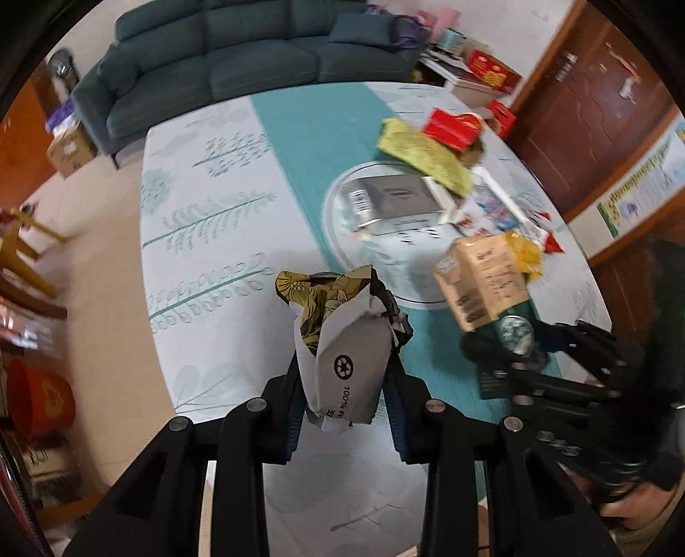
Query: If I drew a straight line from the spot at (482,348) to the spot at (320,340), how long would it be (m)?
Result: 0.109 m
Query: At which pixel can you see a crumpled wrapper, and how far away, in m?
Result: (342,342), 0.091 m
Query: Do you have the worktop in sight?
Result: Yes
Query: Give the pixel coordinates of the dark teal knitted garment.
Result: Dark teal knitted garment not found
